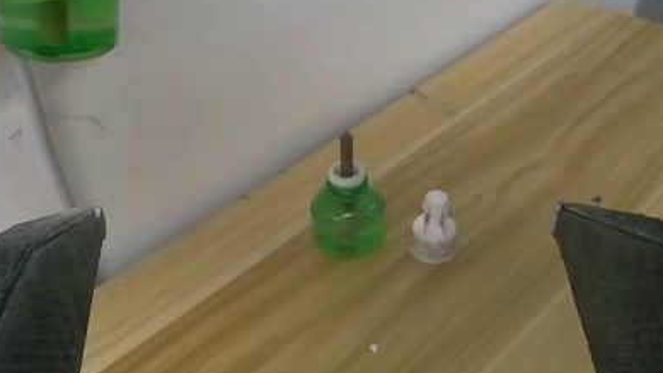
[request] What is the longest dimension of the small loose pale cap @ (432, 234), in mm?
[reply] About 43 millimeters
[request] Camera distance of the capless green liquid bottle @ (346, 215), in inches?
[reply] About 15.1 inches
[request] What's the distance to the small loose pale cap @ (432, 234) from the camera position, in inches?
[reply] About 14.7 inches
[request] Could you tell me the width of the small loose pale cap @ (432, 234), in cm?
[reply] About 2.6 centimeters
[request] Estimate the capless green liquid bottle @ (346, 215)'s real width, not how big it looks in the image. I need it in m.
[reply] About 0.036 meters
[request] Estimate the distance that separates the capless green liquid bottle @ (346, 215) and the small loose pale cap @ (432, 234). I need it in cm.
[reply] About 4.8 centimeters
